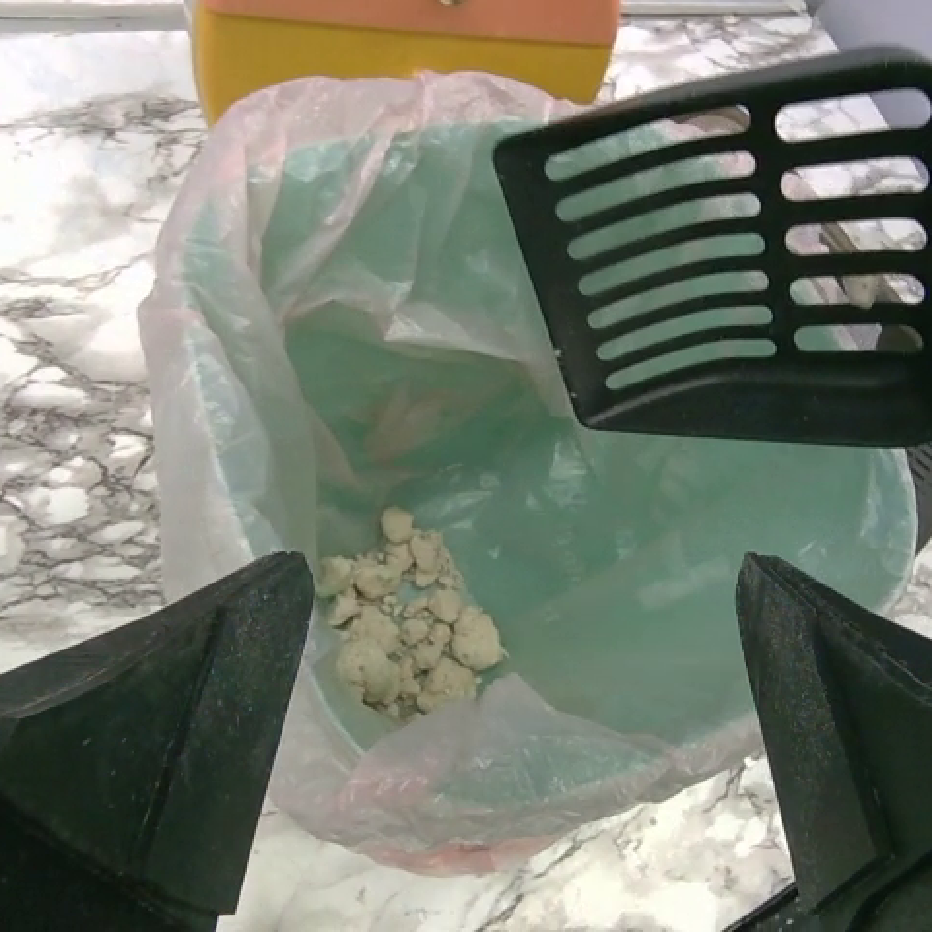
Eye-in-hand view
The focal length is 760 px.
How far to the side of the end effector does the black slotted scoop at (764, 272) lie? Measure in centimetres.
The horizontal offset in the image from the tool tip to the black slotted scoop at (764, 272) is 6.4 cm to the right.
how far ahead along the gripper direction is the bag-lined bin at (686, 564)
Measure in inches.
The forward offset of the bag-lined bin at (686, 564) from the gripper's fingertips along the gripper's axis is 4.3 in.
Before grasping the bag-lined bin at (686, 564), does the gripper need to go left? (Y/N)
N
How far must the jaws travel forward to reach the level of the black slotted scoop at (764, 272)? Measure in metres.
Measured along the approach axis, the fingertips are short of the black slotted scoop at (764, 272) by 0.094 m.
